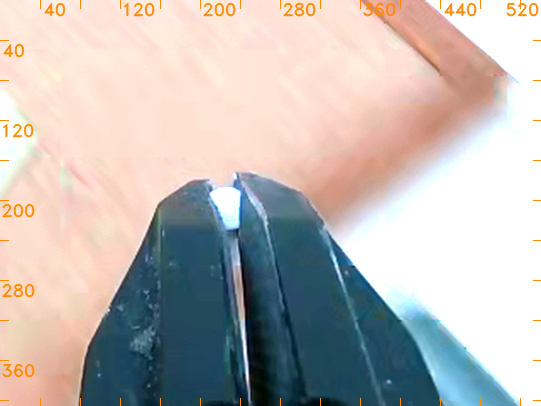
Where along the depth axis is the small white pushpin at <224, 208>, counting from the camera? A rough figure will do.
90 mm
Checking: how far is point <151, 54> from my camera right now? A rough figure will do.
198 mm
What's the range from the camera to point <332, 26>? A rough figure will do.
220 mm
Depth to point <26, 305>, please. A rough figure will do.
160 mm
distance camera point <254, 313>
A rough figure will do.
76 mm
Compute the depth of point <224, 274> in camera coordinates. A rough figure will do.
73 mm
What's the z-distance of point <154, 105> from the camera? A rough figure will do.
191 mm
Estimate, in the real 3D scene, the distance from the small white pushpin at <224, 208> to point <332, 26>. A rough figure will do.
145 mm
